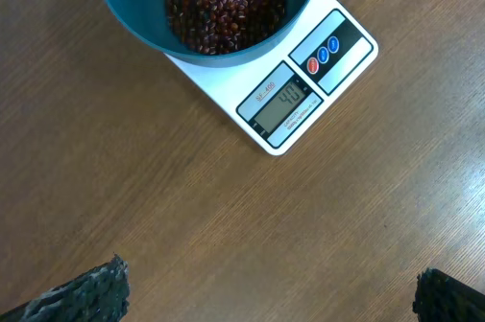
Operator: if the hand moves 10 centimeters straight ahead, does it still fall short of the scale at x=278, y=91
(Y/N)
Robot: Y.
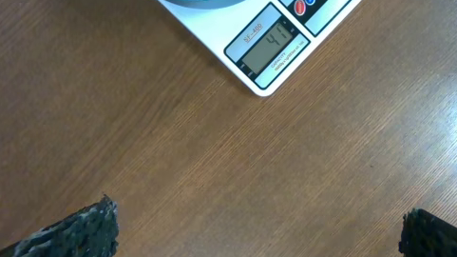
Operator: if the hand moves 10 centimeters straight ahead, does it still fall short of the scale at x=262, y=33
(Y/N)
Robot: Y.
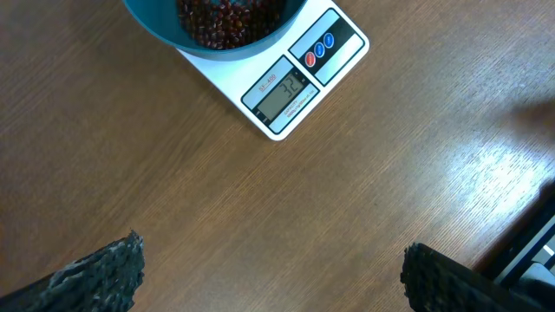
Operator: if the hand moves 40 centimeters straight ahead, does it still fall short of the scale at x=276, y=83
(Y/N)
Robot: N.
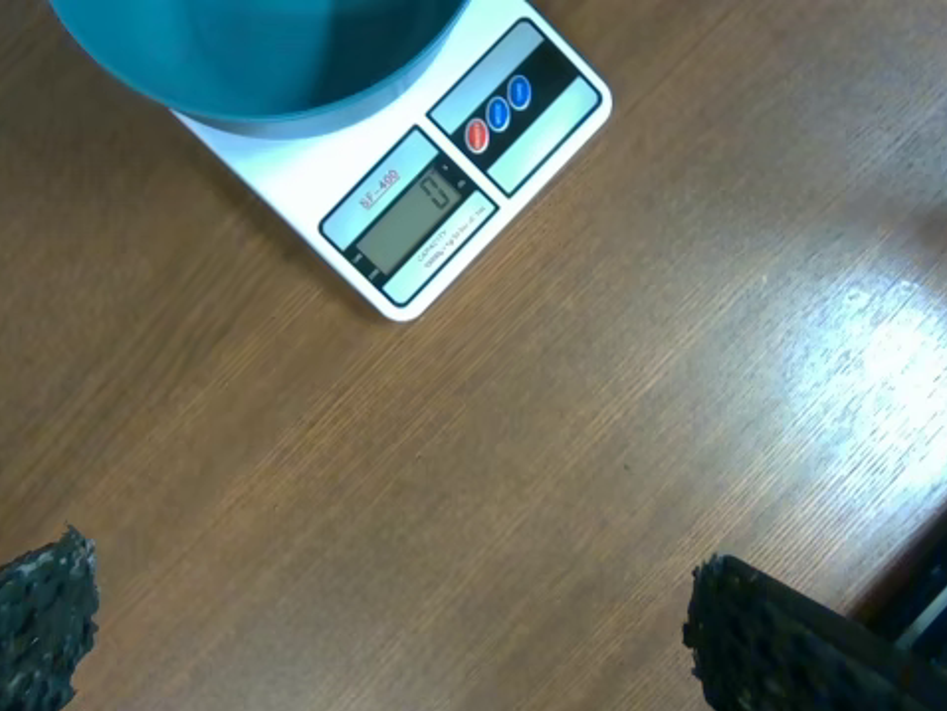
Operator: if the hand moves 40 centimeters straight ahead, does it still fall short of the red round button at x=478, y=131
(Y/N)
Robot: N.
